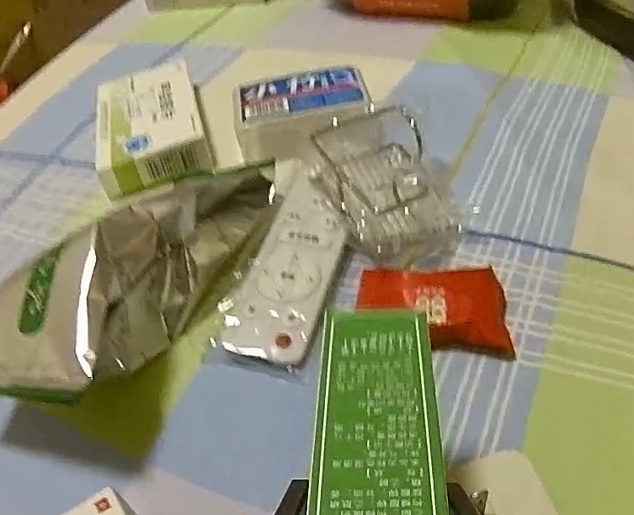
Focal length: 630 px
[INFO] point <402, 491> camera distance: 11.3 cm
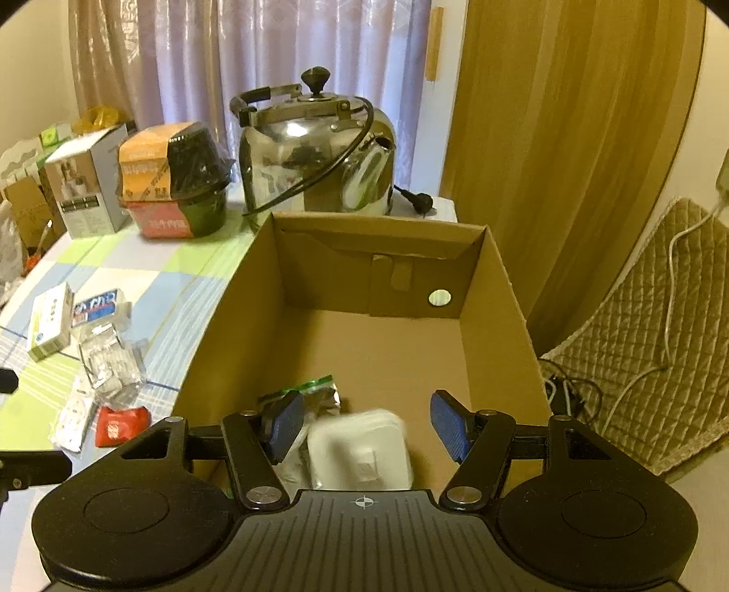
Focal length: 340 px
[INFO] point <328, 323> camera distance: 38.3 cm
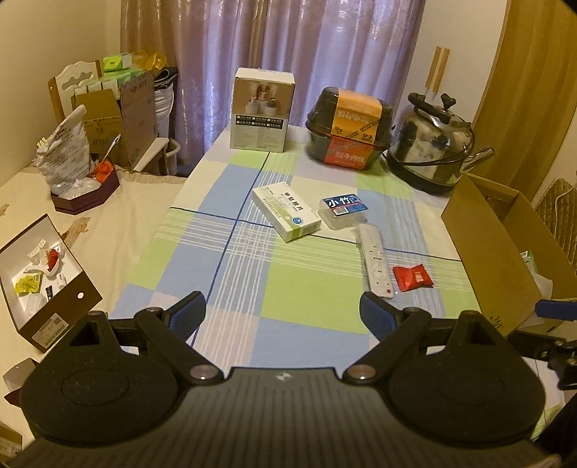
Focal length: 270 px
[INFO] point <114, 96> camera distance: 82.3 cm
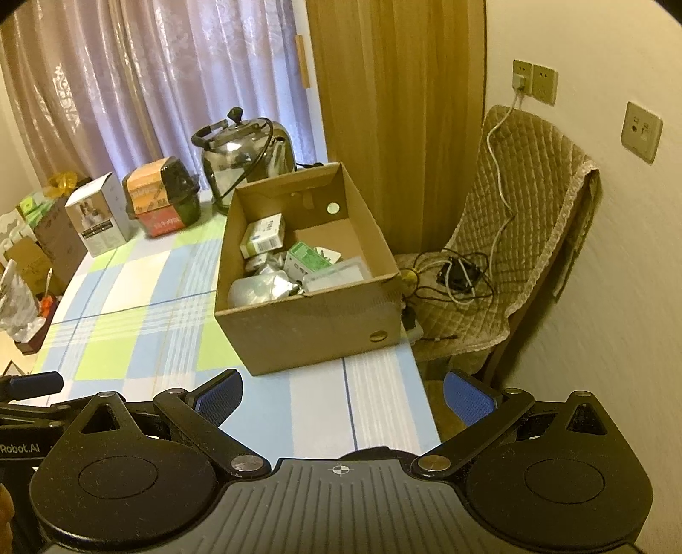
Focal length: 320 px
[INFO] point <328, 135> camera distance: 81.7 cm
